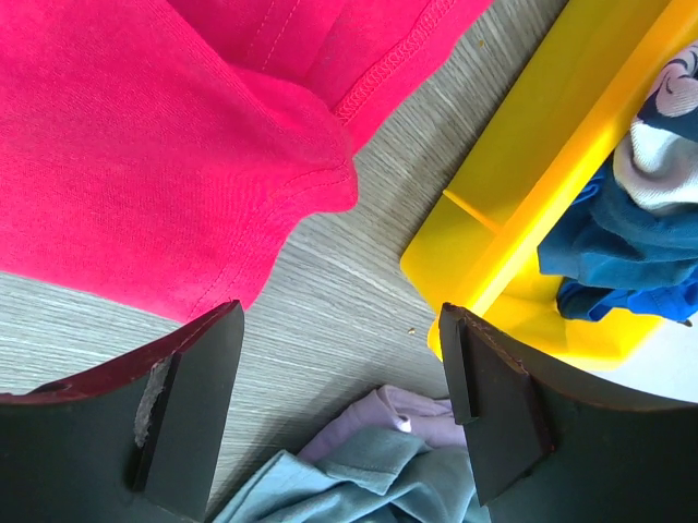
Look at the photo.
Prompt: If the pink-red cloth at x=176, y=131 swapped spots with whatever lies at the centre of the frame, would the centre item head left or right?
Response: left

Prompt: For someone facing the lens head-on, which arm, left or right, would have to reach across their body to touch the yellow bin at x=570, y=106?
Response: right

